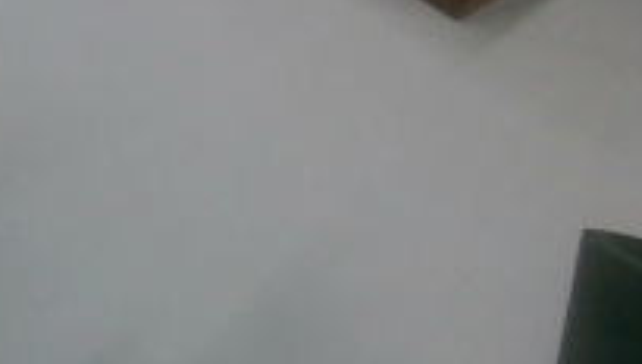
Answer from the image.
depth check: point 418,296 vs point 543,224, which is farther
A) point 543,224
B) point 418,296
Answer: A
depth check: point 230,171 vs point 264,36, which is farther
A) point 264,36
B) point 230,171
Answer: A
depth check: point 527,230 vs point 521,70, which is farther
A) point 521,70
B) point 527,230
Answer: A
Guess how far point 261,283 is from the lens.
A) 0.159 m
B) 0.237 m
C) 0.107 m
Answer: A
Not the pixel distance, the real one: how far is point 418,296 from point 230,171?
A) 0.039 m
B) 0.028 m
C) 0.019 m
D) 0.057 m
Answer: D
